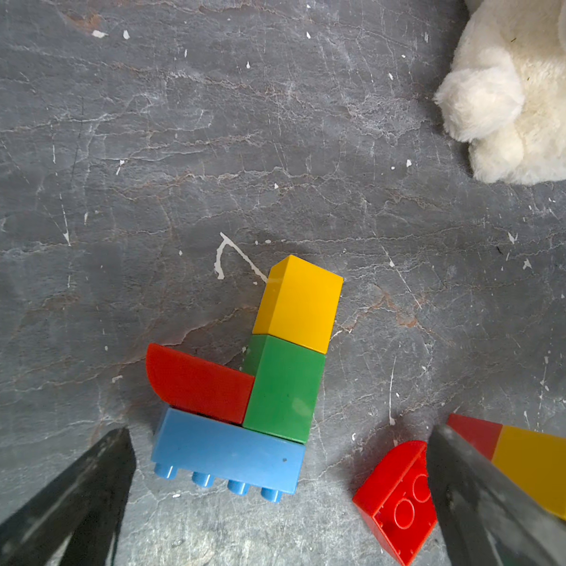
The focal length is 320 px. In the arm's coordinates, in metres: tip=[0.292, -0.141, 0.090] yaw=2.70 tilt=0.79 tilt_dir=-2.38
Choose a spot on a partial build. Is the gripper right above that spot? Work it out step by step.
Partial build: at (269, 392)
Going straight down, the gripper lands at: (243, 422)
Gap right in the picture ≈ 0.011 m
Gap up in the picture ≈ 0.011 m
Picture right, in the arm's axes = (cos(yaw), sin(yaw)) = (cos(2.70), sin(2.70)) = (-0.904, 0.427)
Picture up, in the arm's axes = (-sin(yaw), cos(yaw)) = (-0.427, -0.904)
Move = gap right × picture right + gap up × picture up = 0.011 × (-0.904, 0.427) + 0.011 × (-0.427, -0.904) = (-0.015, -0.005) m
Target = tip + move = (0.292, -0.141) + (-0.015, -0.005) = (0.277, -0.146) m
Length of the move = √((-0.015)² + (-0.005)²) = 0.016 m
Lined up (within 0.02 m)? 0.016 < 0.02, so yes
